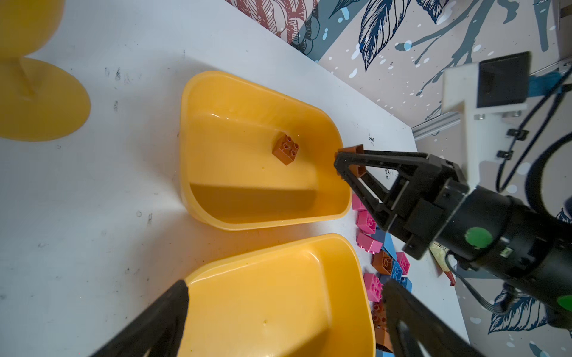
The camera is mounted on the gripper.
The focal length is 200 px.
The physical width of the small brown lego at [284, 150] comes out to 4 centimeters.
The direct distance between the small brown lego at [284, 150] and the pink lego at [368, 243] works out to 23 centimeters.
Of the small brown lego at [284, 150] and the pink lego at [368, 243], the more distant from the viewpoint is the pink lego.
